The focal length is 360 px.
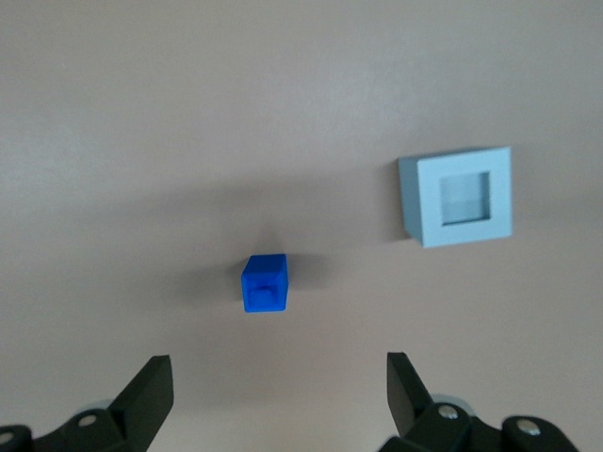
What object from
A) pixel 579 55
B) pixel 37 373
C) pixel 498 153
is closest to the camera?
pixel 498 153

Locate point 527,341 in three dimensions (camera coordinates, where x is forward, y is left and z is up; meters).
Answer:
(0.479, -0.295, -0.153)

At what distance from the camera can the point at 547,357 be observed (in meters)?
0.483

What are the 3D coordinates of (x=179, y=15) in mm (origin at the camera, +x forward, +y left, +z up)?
(398, 140, 234)

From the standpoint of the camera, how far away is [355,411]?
50.2 centimetres

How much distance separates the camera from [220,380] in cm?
49.4

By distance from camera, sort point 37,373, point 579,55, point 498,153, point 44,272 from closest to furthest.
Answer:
1. point 498,153
2. point 579,55
3. point 44,272
4. point 37,373

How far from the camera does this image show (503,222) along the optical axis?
1.206 feet

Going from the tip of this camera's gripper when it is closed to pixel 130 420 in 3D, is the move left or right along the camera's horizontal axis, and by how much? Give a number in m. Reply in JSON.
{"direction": "left", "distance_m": 0.042}

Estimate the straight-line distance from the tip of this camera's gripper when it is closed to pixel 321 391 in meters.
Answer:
0.384

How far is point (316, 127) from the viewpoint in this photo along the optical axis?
42.3 centimetres

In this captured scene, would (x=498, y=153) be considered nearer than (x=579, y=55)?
Yes

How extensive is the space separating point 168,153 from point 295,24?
206mm

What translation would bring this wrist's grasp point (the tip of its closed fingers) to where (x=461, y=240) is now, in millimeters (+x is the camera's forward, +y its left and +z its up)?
(216, -169, 39)

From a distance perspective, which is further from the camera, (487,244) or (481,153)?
(487,244)

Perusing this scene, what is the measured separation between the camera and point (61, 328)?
0.479 meters

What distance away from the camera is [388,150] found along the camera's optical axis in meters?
0.428

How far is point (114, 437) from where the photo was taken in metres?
0.096

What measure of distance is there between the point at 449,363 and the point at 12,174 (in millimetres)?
606

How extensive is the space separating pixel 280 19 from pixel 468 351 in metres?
0.475

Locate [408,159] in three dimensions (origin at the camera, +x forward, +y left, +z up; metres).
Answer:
(0.391, -0.111, 0.072)

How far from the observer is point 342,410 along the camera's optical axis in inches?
19.77

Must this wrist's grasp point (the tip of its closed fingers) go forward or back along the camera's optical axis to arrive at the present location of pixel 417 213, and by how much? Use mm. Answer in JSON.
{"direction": "forward", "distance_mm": 225}

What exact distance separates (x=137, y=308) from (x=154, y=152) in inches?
8.07

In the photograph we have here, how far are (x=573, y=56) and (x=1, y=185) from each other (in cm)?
68.8

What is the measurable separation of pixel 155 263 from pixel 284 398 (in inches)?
9.96

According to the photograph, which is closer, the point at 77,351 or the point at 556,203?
the point at 556,203
